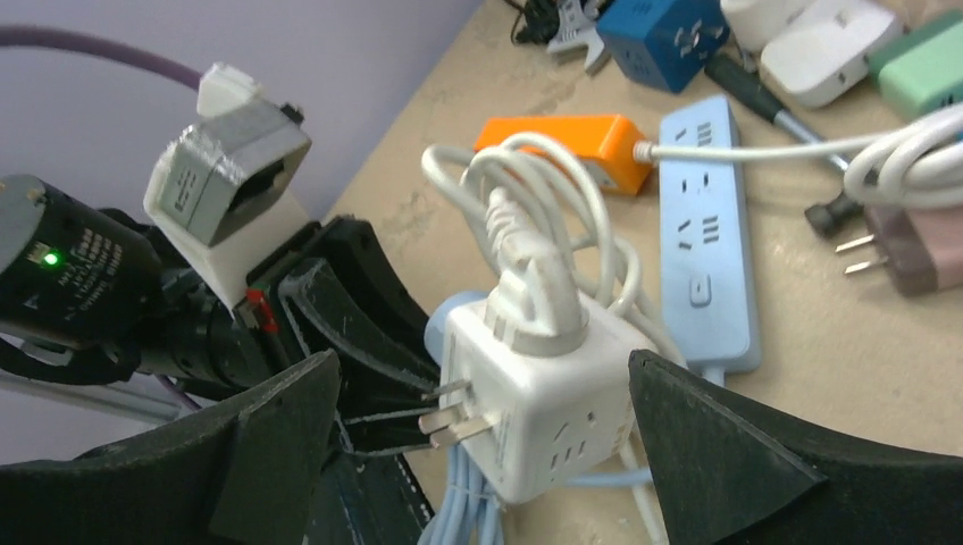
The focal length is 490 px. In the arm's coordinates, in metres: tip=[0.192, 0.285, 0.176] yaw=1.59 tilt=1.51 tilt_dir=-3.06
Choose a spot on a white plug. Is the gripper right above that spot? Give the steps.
White plug: pixel (536, 411)
Spot straight below the gripper: (690, 483)
Error right in the image ≈ 0.005 m (measured parallel to the ground, though from here the point appears left of the landing spot)
Error up in the image ≈ -0.009 m (measured parallel to the ground, though from here the point appears above the landing spot)
Image right, in the arm's axes = (cos(yaw), sin(yaw)) = (cos(1.59), sin(1.59)) = (-0.019, 1.000)
Image up, in the arm's axes = (-sin(yaw), cos(yaw)) = (-1.000, -0.019)
Move = error right × image right + error up × image up = 0.005 × (-0.019, 1.000) + (-0.009) × (-1.000, -0.019) = (0.009, 0.005) m
Goal = tip + move = (0.192, 0.285) + (0.009, 0.005) = (0.201, 0.290) m
Distance to move = √(0.009² + 0.005²) = 0.010 m
Lined up (within 0.02 m)? 0.010 < 0.02, so yes
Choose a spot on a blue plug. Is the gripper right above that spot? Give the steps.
Blue plug: pixel (663, 34)
Spot straight below the gripper: (690, 483)
Error right in the image ≈ 0.076 m (measured parallel to the ground, though from here the point appears left of the landing spot)
Error up in the image ≈ 0.265 m
Image right, in the arm's axes = (cos(yaw), sin(yaw)) = (cos(1.59), sin(1.59)) = (-0.019, 1.000)
Image up, in the arm's axes = (-sin(yaw), cos(yaw)) = (-1.000, -0.019)
Move = error right × image right + error up × image up = 0.076 × (-0.019, 1.000) + 0.265 × (-1.000, -0.019) = (-0.266, 0.071) m
Goal = tip + move = (0.192, 0.285) + (-0.266, 0.071) = (-0.074, 0.356) m
Distance to move = √((-0.266)² + 0.071²) = 0.275 m
Lined up (within 0.02 m)? 0.275 ≥ 0.02, so no
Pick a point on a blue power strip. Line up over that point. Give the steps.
Blue power strip: pixel (710, 312)
Spot straight below the gripper: (690, 483)
Error right in the image ≈ 0.040 m
Error up in the image ≈ 0.070 m
Image right, in the arm's axes = (cos(yaw), sin(yaw)) = (cos(1.59), sin(1.59)) = (-0.019, 1.000)
Image up, in the arm's axes = (-sin(yaw), cos(yaw)) = (-1.000, -0.019)
Move = error right × image right + error up × image up = 0.040 × (-0.019, 1.000) + 0.070 × (-1.000, -0.019) = (-0.071, 0.039) m
Goal = tip + move = (0.192, 0.285) + (-0.071, 0.039) = (0.121, 0.324) m
Distance to move = √((-0.071)² + 0.039²) = 0.081 m
Lined up to begin with (within 0.02 m)? 0.081 ≥ 0.02, so no
